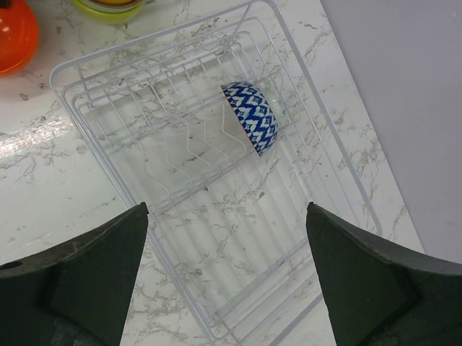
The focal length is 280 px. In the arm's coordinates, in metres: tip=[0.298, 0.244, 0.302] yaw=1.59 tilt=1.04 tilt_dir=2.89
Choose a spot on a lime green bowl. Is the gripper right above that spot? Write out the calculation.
Lime green bowl: pixel (105, 17)
Where the gripper would land: (148, 209)
Offset right in the picture ≈ -0.068 m
Offset up in the picture ≈ 0.244 m
Picture right, in the arm's axes = (cos(yaw), sin(yaw)) = (cos(1.59), sin(1.59)) = (-0.019, 1.000)
Picture up, in the arm's axes = (-sin(yaw), cos(yaw)) = (-1.000, -0.019)
Move = offset right · picture right + offset up · picture up = -0.068 · (-0.019, 1.000) + 0.244 · (-1.000, -0.019) = (-0.243, -0.073) m
Goal = tip + move = (0.298, 0.244) + (-0.243, -0.073) = (0.055, 0.171) m
Distance to move = √((-0.243)² + (-0.073)²) = 0.254 m
Lined up (within 0.02 m)? 0.254 ≥ 0.02, so no
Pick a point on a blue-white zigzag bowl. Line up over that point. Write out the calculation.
Blue-white zigzag bowl: pixel (246, 99)
Where the gripper would land: (148, 209)
Offset right in the picture ≈ 0.099 m
Offset up in the picture ≈ 0.136 m
Picture right, in the arm's axes = (cos(yaw), sin(yaw)) = (cos(1.59), sin(1.59)) = (-0.019, 1.000)
Picture up, in the arm's axes = (-sin(yaw), cos(yaw)) = (-1.000, -0.019)
Move = offset right · picture right + offset up · picture up = 0.099 · (-0.019, 1.000) + 0.136 · (-1.000, -0.019) = (-0.138, 0.096) m
Goal = tip + move = (0.298, 0.244) + (-0.138, 0.096) = (0.160, 0.340) m
Distance to move = √((-0.138)² + 0.096²) = 0.168 m
Lined up before moving (within 0.02 m)? 0.168 ≥ 0.02, so no
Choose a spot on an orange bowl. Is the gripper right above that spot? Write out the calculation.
Orange bowl: pixel (18, 23)
Where the gripper would land: (148, 209)
Offset right in the picture ≈ -0.159 m
Offset up in the picture ≈ 0.217 m
Picture right, in the arm's axes = (cos(yaw), sin(yaw)) = (cos(1.59), sin(1.59)) = (-0.019, 1.000)
Picture up, in the arm's axes = (-sin(yaw), cos(yaw)) = (-1.000, -0.019)
Move = offset right · picture right + offset up · picture up = -0.159 · (-0.019, 1.000) + 0.217 · (-1.000, -0.019) = (-0.214, -0.163) m
Goal = tip + move = (0.298, 0.244) + (-0.214, -0.163) = (0.084, 0.081) m
Distance to move = √((-0.214)² + (-0.163)²) = 0.269 m
Lined up (within 0.02 m)? 0.269 ≥ 0.02, so no
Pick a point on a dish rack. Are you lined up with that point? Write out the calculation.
Dish rack: pixel (145, 101)
Where the gripper would land: (148, 209)
Offset right in the picture ≈ -0.009 m
Offset up in the picture ≈ 0.160 m
Picture right, in the arm's axes = (cos(yaw), sin(yaw)) = (cos(1.59), sin(1.59)) = (-0.019, 1.000)
Picture up, in the arm's axes = (-sin(yaw), cos(yaw)) = (-1.000, -0.019)
Move = offset right · picture right + offset up · picture up = -0.009 · (-0.019, 1.000) + 0.160 · (-1.000, -0.019) = (-0.160, -0.012) m
Goal = tip + move = (0.298, 0.244) + (-0.160, -0.012) = (0.138, 0.232) m
Distance to move = √((-0.160)² + (-0.012)²) = 0.160 m
Lined up (within 0.02 m)? 0.160 ≥ 0.02, so no
